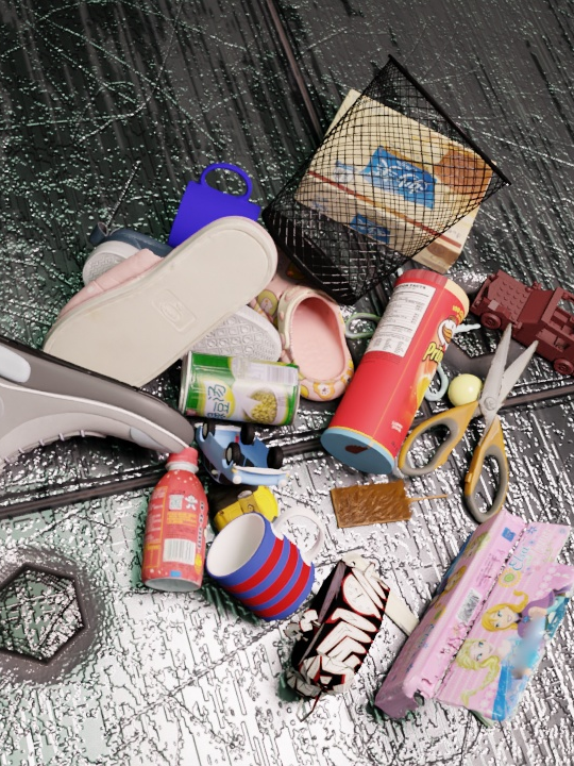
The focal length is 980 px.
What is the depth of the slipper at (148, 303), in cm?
96.8
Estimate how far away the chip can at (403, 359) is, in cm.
104.8
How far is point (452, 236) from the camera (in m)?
1.156
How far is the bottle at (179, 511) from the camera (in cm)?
95.3
